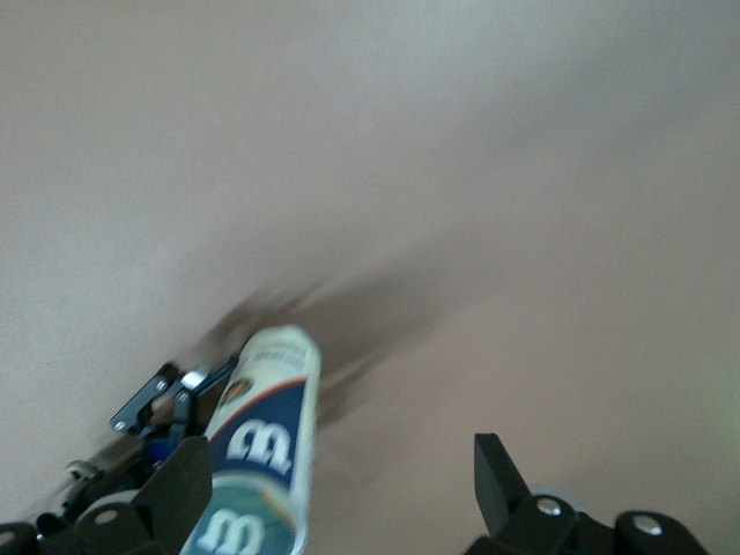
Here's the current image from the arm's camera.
Q: In the tool frame, what is the left/right and up/down move toward the can @ (x=264, y=450)? If something is missing from the image, reply "absent".
A: Left: 4.9 cm / down: 4.5 cm
